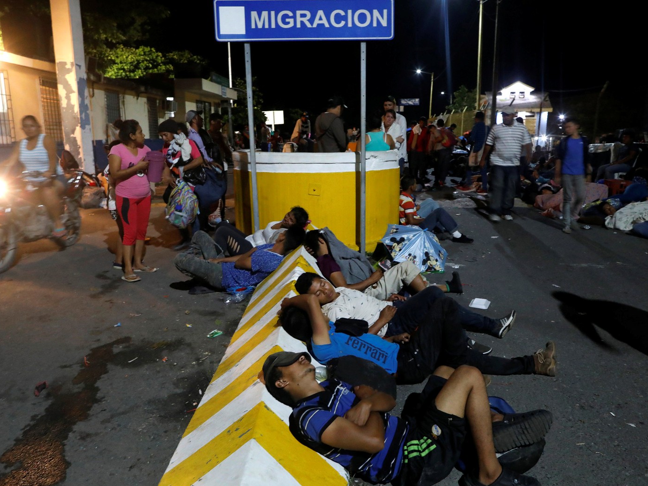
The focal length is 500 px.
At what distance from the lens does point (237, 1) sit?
19.4 ft

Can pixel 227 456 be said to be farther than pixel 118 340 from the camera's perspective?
No

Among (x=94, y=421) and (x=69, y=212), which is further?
(x=69, y=212)

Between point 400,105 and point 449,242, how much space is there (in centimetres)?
2316

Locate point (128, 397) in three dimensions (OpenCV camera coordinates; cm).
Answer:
(-142, 112, 370)

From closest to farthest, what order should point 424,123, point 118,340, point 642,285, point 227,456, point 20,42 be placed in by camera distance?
point 227,456 → point 118,340 → point 642,285 → point 424,123 → point 20,42

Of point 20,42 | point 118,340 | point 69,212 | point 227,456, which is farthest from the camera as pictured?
point 20,42

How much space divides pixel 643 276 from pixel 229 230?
5186 millimetres

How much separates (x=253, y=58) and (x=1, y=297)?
41.6 meters

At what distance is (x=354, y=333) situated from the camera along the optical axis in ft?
12.0

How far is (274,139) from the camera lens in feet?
84.9

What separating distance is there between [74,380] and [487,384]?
313 cm

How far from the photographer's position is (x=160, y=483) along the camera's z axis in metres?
2.54

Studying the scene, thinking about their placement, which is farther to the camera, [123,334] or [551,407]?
[123,334]

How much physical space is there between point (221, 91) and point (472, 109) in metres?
29.4

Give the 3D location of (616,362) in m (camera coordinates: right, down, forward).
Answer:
(2.35, 0.96, 4.00)

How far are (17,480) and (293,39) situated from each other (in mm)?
4980

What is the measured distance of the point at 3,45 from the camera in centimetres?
1726

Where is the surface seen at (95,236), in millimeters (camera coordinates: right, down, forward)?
(-3965, -119, 8812)

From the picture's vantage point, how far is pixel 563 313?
5.07 m

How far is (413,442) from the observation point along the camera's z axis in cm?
268

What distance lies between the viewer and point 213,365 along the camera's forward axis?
13.7 feet

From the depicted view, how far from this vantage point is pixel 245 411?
283cm
